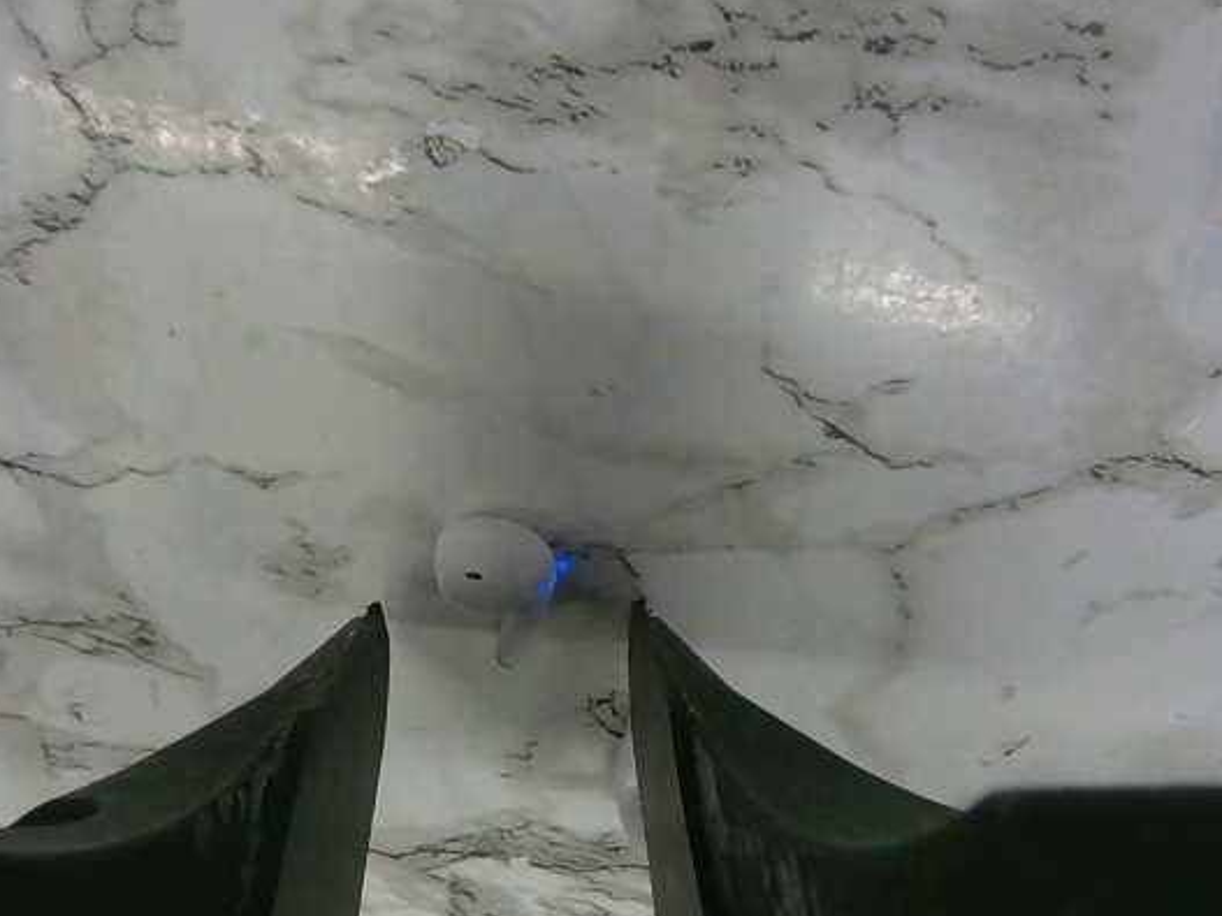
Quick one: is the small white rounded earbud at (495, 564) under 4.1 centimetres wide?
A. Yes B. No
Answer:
A
